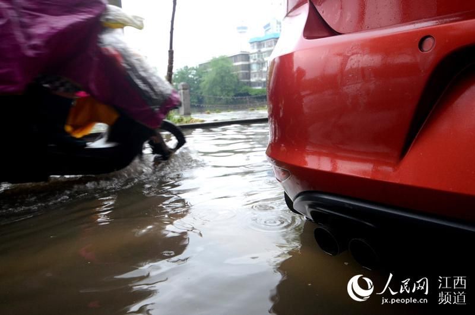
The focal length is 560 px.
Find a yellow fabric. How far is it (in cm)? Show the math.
Location: (88, 116)
Edges: (65, 126), (113, 107)
Apparent size = sqrt((113 - 65)^2 + (126 - 107)^2) = 52 px
Physical size ≈ 30.0 cm
Depth = focal length * physical size / apparent size = 560 * 30.0 / 52 = 323.1 cm
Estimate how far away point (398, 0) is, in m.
2.12
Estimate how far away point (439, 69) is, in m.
2.06
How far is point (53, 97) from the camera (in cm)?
298.4
